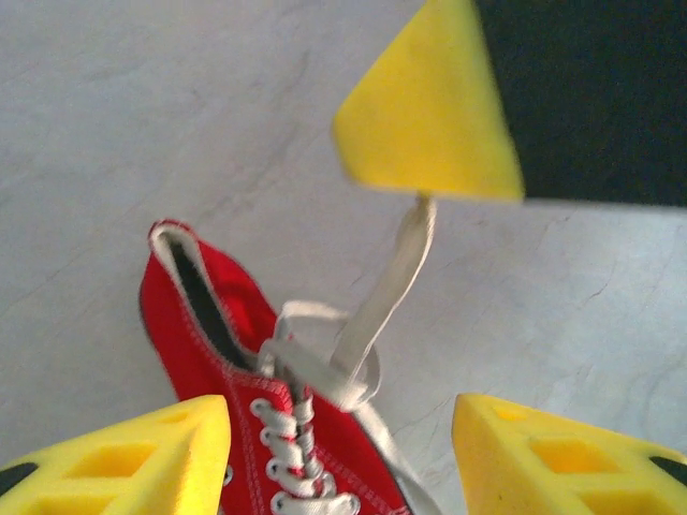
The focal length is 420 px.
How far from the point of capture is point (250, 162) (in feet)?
1.076

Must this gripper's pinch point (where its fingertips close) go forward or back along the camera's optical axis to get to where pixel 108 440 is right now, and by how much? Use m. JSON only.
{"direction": "back", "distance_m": 0.021}

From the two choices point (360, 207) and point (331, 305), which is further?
point (360, 207)

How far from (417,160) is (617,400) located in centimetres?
32.6

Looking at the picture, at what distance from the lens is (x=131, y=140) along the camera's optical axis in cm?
31.1

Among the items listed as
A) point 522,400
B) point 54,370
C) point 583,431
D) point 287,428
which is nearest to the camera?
point 583,431

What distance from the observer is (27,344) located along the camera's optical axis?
23.1 cm

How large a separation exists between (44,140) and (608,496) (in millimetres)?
359

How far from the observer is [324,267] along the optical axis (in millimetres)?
300

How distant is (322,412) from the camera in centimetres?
22.2

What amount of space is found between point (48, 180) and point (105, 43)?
147 millimetres

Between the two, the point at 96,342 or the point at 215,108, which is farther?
the point at 215,108

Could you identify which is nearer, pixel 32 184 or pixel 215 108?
pixel 32 184

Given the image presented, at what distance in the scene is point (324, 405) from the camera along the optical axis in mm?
224

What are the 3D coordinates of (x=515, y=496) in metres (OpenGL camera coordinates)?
(0.027, -0.037, -0.064)

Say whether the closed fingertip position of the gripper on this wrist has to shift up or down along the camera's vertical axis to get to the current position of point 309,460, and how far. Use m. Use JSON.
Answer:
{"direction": "down", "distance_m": 0.057}

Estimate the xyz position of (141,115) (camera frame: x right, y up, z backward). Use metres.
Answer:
(-0.152, 0.111, -0.324)

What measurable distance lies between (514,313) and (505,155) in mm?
286

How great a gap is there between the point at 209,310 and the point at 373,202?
0.574 ft

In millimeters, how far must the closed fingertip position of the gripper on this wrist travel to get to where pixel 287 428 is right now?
102

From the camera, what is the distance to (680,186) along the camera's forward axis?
0.188ft

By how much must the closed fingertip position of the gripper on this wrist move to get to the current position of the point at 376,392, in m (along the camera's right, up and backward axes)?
(0.023, -0.046, -0.163)

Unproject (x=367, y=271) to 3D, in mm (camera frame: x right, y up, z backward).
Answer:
(22, -9, -306)

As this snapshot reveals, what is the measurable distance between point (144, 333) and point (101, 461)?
0.635ft

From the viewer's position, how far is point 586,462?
70 mm

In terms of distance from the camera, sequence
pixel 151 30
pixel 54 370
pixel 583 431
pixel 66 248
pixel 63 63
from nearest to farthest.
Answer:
pixel 583 431 < pixel 54 370 < pixel 66 248 < pixel 63 63 < pixel 151 30

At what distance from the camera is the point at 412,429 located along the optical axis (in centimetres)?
26.0
